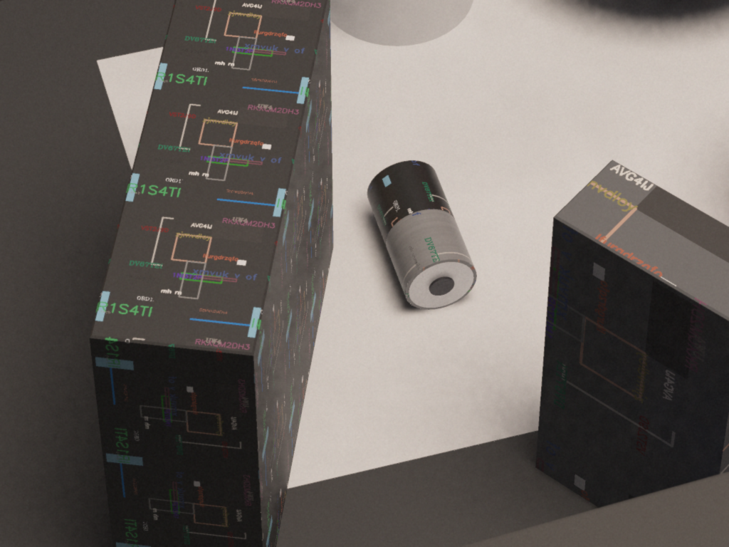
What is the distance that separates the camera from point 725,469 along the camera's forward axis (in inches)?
46.70

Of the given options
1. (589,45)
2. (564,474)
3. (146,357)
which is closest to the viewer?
(146,357)

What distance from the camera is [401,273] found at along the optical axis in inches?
51.76

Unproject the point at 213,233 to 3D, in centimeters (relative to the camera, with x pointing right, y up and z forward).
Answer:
(-5.7, 1.5, 114.0)

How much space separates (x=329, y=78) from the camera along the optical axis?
1.260 meters

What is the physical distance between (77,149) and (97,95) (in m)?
0.036

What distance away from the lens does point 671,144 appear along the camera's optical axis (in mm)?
1392

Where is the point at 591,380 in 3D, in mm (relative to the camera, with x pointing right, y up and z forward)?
(91, -43, 1202)

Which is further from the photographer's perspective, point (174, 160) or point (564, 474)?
point (564, 474)

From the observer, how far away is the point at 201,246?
1.136m

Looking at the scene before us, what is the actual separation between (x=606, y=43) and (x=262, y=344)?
37.1cm

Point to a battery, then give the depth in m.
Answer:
[421,235], 1.314 m

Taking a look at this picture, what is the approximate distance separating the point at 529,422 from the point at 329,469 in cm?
8.9

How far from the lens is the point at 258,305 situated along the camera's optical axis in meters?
1.118

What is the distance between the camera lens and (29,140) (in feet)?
4.577

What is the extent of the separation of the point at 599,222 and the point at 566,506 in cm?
16.4

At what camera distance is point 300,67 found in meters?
1.197

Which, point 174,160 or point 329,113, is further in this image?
point 329,113
